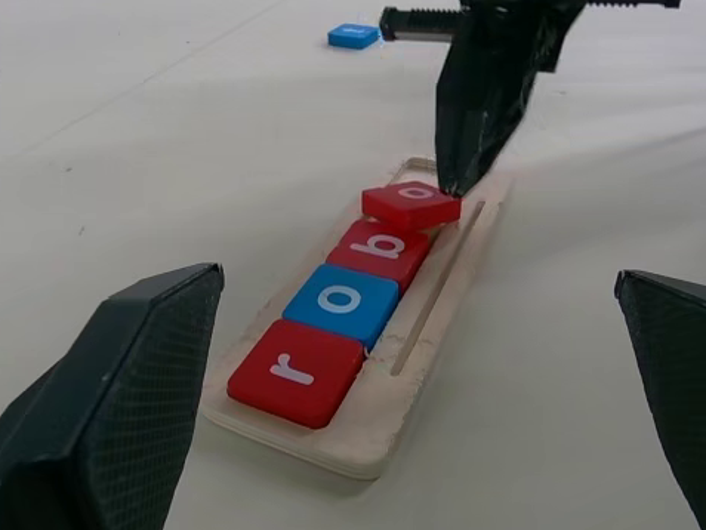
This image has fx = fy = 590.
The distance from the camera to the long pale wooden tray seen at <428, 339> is 188 millimetres.
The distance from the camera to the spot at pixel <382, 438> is 160 millimetres.
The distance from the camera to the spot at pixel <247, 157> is 312 millimetres.
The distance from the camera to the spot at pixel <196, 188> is 287 millimetres.
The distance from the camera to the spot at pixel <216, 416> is 172 millimetres.
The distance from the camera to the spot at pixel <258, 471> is 162 millimetres.
